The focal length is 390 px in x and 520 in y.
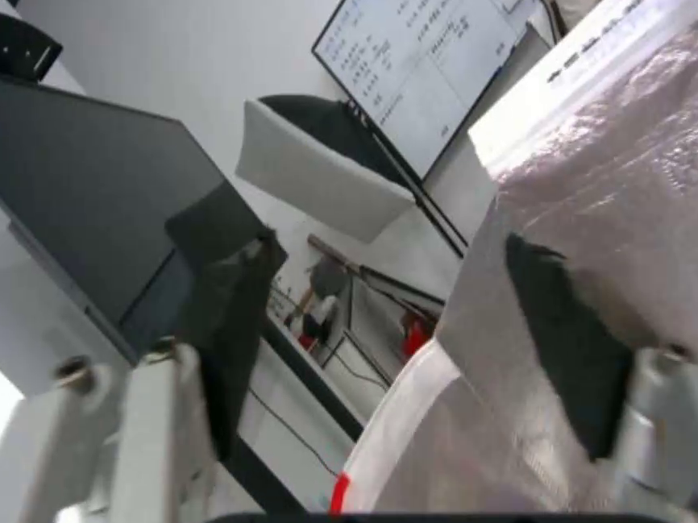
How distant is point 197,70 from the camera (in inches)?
113.36

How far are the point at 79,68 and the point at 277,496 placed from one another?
3.21m

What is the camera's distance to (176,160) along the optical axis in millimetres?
1190

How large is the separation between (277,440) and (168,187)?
23.95 inches

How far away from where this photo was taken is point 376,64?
2.66m

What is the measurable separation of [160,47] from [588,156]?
3251 mm

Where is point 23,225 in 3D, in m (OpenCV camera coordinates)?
(-0.478, -0.040, 0.581)

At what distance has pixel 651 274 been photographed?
0.855ft

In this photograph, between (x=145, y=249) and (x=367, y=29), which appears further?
(x=367, y=29)

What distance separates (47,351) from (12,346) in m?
0.05

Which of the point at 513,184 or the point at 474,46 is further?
the point at 474,46

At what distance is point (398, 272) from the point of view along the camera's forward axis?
2.91m

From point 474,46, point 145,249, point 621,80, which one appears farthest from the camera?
point 474,46

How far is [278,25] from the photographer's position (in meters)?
2.78

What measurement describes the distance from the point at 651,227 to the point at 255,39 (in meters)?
2.95

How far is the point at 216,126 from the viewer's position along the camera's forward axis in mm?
2935

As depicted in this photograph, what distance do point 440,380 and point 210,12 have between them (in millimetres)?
3081

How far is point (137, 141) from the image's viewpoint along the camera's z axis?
1.04 m

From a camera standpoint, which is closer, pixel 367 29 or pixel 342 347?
pixel 342 347

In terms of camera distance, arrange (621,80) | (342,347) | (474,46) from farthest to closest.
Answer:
(474,46)
(342,347)
(621,80)

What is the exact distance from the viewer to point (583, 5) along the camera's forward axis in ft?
5.12

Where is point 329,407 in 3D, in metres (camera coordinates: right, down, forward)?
(-0.071, 0.397, 1.424)

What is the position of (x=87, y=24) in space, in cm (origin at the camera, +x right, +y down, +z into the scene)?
(-193.1, -131.4, 289.9)
